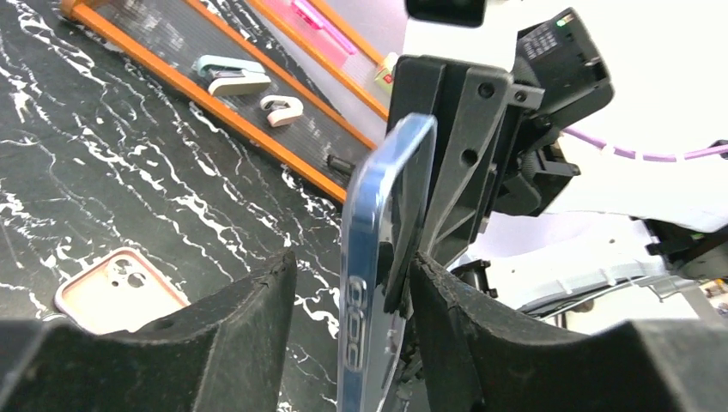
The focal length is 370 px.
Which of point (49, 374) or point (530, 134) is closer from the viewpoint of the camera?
point (49, 374)

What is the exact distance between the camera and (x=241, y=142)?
52.9 centimetres

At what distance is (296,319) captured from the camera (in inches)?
17.86

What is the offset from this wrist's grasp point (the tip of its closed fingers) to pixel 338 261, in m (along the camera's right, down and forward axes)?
(-0.025, 0.059, 0.402)

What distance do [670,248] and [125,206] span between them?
1.879 ft

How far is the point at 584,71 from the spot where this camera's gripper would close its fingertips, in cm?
19.4

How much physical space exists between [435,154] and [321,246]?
1.233ft

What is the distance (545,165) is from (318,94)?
0.52 meters

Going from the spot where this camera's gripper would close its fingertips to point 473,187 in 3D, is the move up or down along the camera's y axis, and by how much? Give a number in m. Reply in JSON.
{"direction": "up", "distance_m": 0.030}

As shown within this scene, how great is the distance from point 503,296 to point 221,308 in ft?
1.58

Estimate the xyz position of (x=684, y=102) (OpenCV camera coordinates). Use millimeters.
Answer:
(510, -167, 571)

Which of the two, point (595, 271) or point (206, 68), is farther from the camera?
point (206, 68)

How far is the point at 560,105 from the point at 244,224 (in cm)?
36.5

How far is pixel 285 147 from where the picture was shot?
563 mm

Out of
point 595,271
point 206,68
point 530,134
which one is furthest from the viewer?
point 206,68

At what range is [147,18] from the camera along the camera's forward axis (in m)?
0.51

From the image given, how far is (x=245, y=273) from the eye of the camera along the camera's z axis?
437mm

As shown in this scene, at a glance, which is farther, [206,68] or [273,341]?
[206,68]

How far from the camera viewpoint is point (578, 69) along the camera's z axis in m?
0.23

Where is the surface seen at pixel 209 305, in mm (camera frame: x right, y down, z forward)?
(-34, 22, 86)

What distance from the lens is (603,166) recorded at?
318 mm

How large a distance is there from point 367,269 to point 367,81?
481mm

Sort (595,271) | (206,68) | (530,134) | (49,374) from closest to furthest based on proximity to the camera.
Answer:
(49,374) < (530,134) < (595,271) < (206,68)

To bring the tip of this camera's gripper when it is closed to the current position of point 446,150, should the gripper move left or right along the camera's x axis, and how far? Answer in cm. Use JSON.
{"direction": "right", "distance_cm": 4.6}

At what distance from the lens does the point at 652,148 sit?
62.1 centimetres

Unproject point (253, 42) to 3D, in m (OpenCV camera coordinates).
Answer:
(-0.186, -0.300, 0.663)

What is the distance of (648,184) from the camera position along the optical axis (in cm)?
32.7
